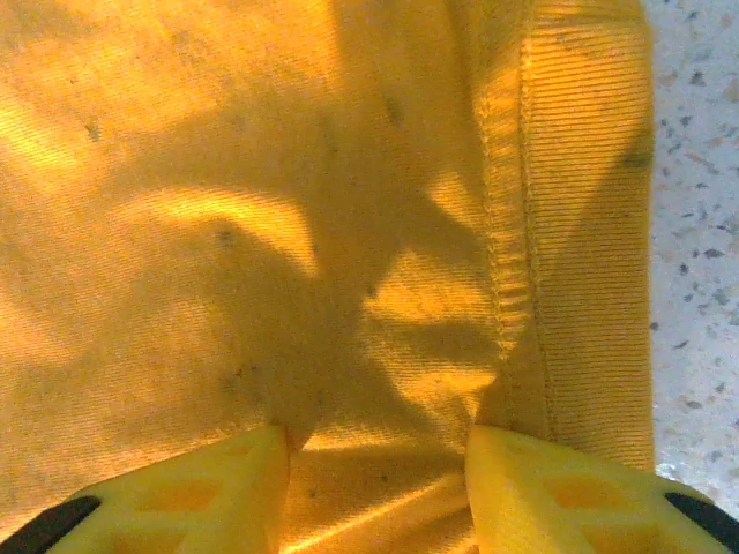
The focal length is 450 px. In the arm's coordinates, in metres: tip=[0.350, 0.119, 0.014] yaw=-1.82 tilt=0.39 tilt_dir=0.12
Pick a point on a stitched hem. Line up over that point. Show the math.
Stitched hem: pixel (521, 231)
Spot straight below the gripper: (377, 449)
Error right in the image ≈ 0.027 m
Error up in the image ≈ 0.044 m
Image right, in the arm's axes = (cos(yaw), sin(yaw)) = (cos(-1.82), sin(-1.82)) = (-0.247, -0.969)
Image up, in the arm's axes = (-sin(yaw), cos(yaw)) = (0.969, -0.247)
Move = error right × image right + error up × image up = 0.027 × (-0.247, -0.969) + 0.044 × (0.969, -0.247) = (0.036, -0.037) m
New position = tip + move = (0.350, 0.119) + (0.036, -0.037) = (0.386, 0.082) m
Distance to move = √(0.036² + (-0.037)²) = 0.052 m
Lined up to begin with (within 0.02 m)? 0.052 ≥ 0.02, so no
